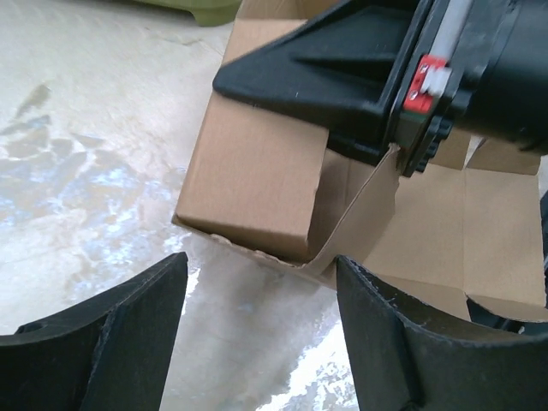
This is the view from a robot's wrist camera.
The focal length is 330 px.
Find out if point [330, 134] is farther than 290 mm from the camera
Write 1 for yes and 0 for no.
0
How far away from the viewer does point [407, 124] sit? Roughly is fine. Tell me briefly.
The estimated depth of point [407, 124] from the camera is 111 mm.
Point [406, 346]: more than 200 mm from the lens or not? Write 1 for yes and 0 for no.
0
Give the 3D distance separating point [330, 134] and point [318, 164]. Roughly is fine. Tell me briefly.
The vector from point [330, 134] to point [318, 164] has a length of 15 mm.
